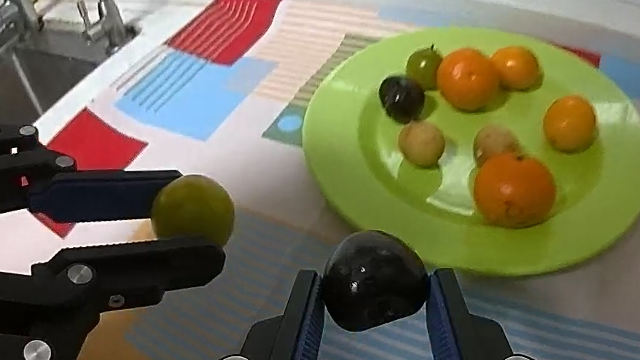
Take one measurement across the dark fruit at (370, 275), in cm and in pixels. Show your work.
Real size ≈ 2.5 cm
Opposite edges: (357, 233), (386, 323)
Size in pixels = √((386 − 357)² + (323 − 233)²) = 95 px
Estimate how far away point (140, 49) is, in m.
0.40
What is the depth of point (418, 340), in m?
0.19
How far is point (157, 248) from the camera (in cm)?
11.4
